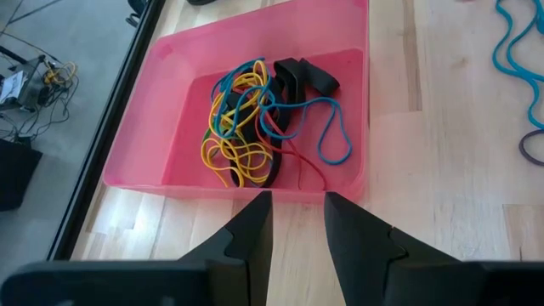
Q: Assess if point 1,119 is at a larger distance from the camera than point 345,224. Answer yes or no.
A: yes
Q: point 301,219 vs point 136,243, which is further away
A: point 136,243
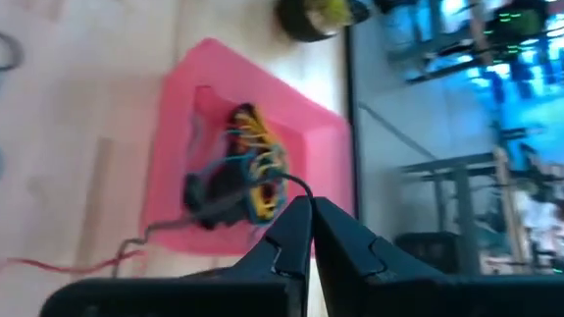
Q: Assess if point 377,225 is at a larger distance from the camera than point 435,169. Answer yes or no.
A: no
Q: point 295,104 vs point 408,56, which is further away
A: point 408,56
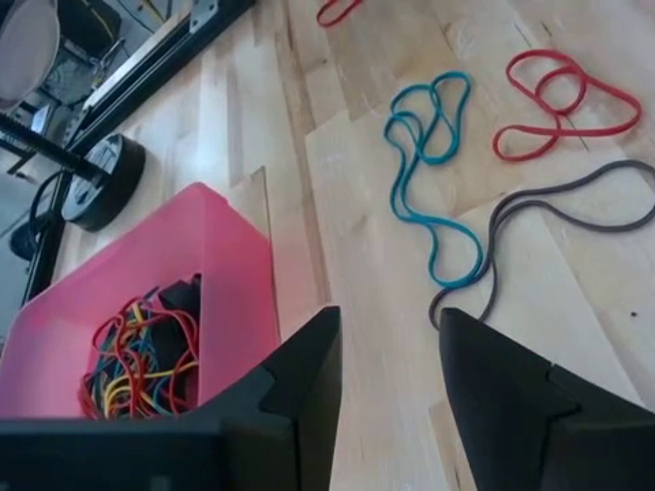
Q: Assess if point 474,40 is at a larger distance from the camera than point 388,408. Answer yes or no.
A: yes
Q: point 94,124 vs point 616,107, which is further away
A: point 94,124
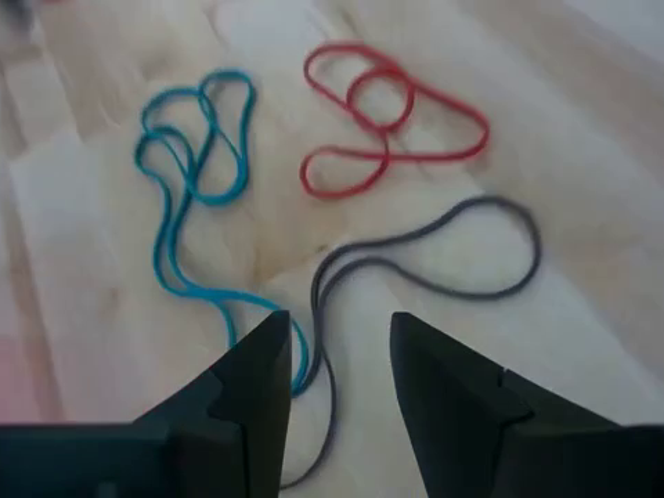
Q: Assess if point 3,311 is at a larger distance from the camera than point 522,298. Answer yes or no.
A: yes
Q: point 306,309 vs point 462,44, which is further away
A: point 462,44
